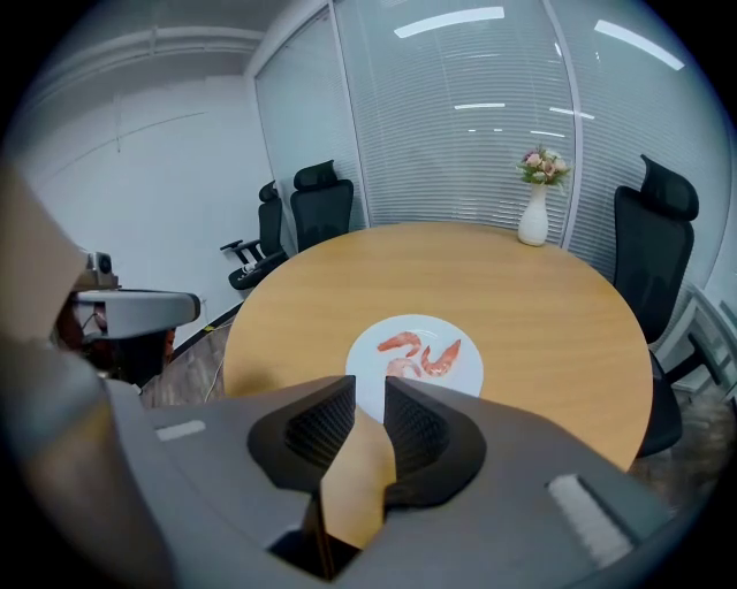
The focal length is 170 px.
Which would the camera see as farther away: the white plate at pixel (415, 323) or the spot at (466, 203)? The spot at (466, 203)
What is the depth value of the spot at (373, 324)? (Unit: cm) 24.4 cm
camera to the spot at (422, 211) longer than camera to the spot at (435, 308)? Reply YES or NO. YES
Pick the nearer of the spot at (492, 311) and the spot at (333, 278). The spot at (492, 311)
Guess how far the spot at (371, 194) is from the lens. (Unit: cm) 97.6 cm
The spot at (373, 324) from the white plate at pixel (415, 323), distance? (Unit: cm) 5.8 cm
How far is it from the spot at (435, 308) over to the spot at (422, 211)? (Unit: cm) 75.7 cm
